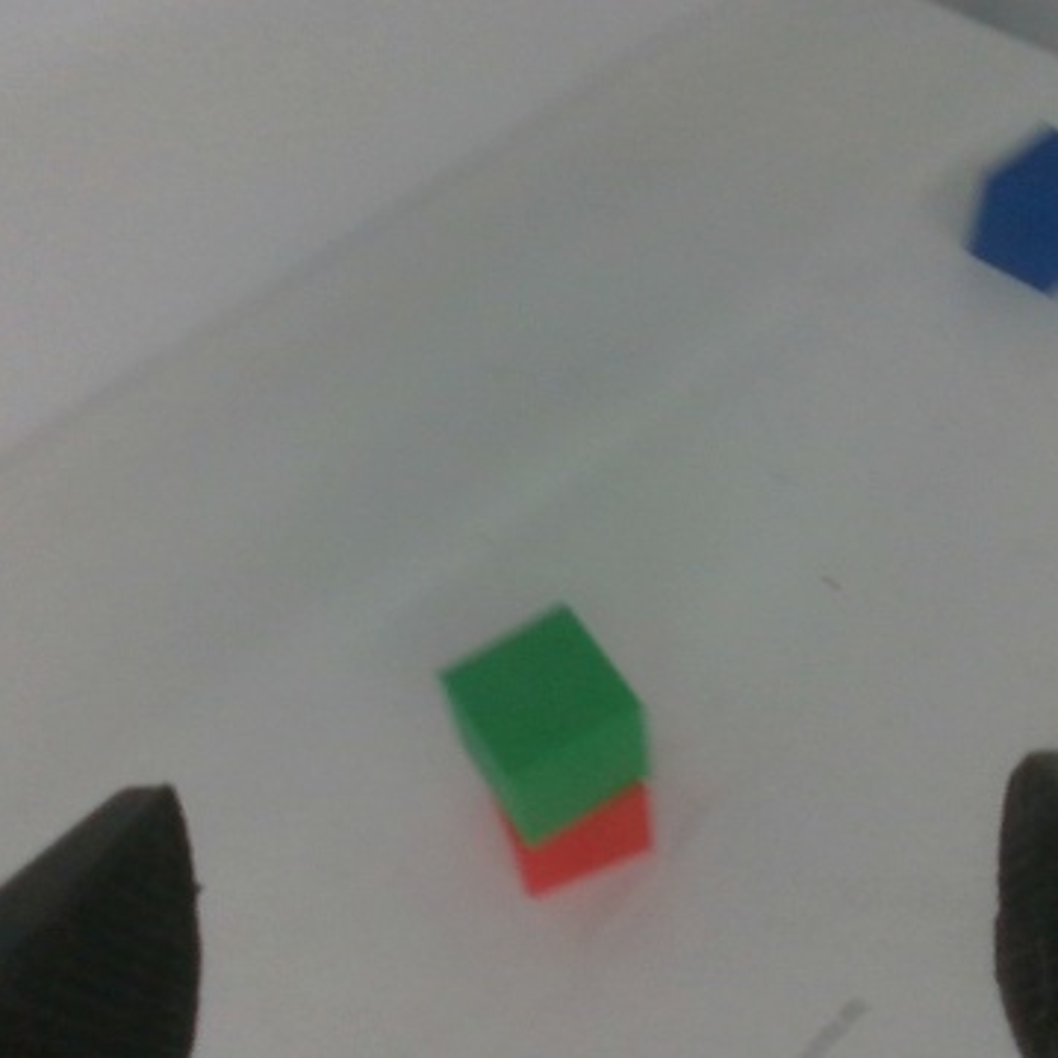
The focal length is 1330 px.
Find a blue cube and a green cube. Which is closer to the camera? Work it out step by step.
Blue cube: at (1056, 187), depth ≈ 66.4 cm
Green cube: at (546, 708), depth ≈ 44.3 cm
Compare the depths: 44.3 < 66.4
Closer: green cube
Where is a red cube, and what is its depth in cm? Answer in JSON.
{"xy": [611, 835], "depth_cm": 49.7}
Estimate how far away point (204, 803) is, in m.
0.56
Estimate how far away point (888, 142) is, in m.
0.77
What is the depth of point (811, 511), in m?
0.61
